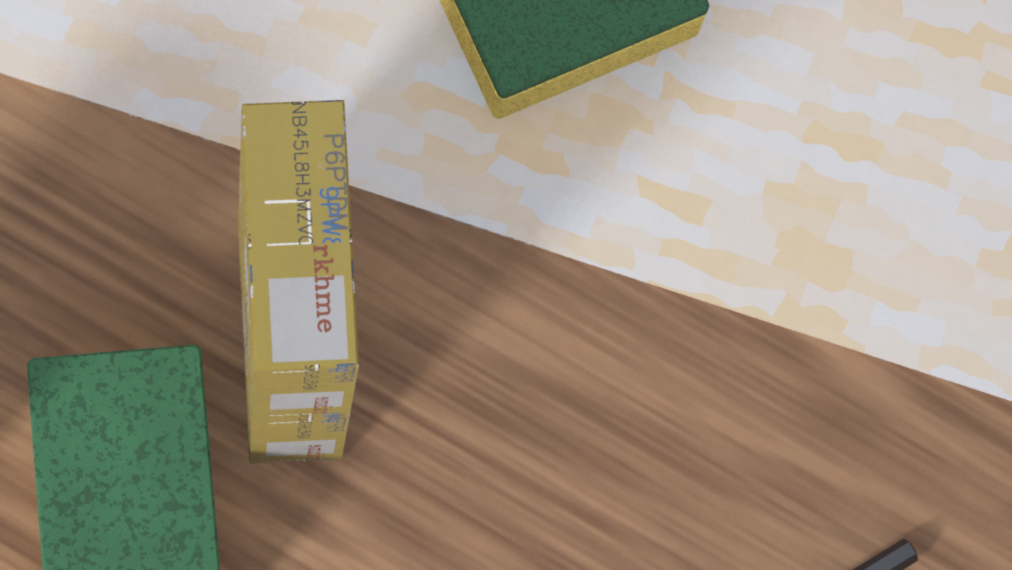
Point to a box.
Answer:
[296,280]

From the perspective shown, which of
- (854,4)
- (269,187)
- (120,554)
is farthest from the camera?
(854,4)

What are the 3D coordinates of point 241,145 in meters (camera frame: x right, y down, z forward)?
(-0.090, -0.047, 1.425)

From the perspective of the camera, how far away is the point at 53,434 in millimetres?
1507

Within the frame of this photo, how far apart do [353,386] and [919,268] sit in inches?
10.66

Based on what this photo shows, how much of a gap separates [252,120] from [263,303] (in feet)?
0.204

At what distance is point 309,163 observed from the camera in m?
1.390

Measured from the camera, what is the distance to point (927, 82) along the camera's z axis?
1.598 m

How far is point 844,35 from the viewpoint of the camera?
5.247ft

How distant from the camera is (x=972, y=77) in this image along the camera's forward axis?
1.599 m

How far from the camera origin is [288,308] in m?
1.379

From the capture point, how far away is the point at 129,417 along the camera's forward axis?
4.956ft

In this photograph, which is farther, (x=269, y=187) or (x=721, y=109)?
(x=721, y=109)

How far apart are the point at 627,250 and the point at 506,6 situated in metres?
0.103

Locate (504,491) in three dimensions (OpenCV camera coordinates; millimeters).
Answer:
(0, 77, 1554)

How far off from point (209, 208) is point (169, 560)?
0.476 feet

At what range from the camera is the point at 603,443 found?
1561 millimetres
